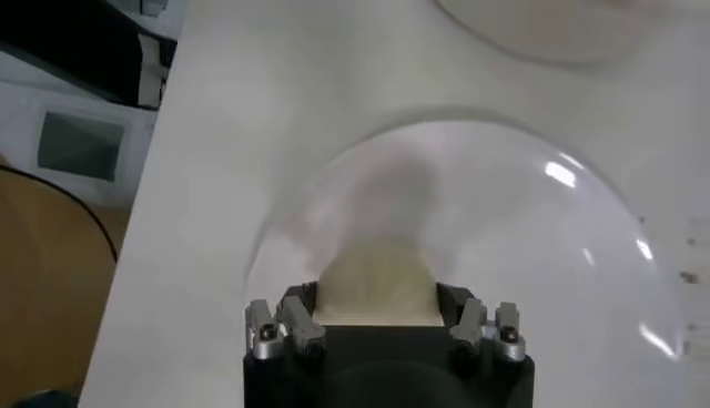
How far would I have to move to get from the point at (121, 387) to the point at (418, 70) in a straight line?
A: 55.5 in
B: 26.9 in
C: 13.0 in
D: 6.3 in

C

distance from camera to the point at (418, 70)?
A: 5.5 in
B: 11.9 in
C: 25.5 in
D: 2.6 in

B

Could you estimate how far the point at (657, 135) is from the camera?
A: 12.1 in
B: 7.4 in
C: 4.5 in
D: 2.7 in

A

For this image, determine the depth of the point at (121, 387).
A: 47.6 in
B: 103.1 in
C: 10.2 in
D: 22.0 in

C

Tell me the distance from the viewpoint to the point at (224, 289).
A: 10.7 in
B: 5.0 in
C: 22.6 in
D: 2.4 in

A

Along the viewing direction, how far away is the point at (505, 279)?
A: 22.0 in
B: 11.1 in

B

Quick check: how far is the point at (657, 135) from the point at (351, 181)?
A: 10.5 in
B: 18.8 in

A

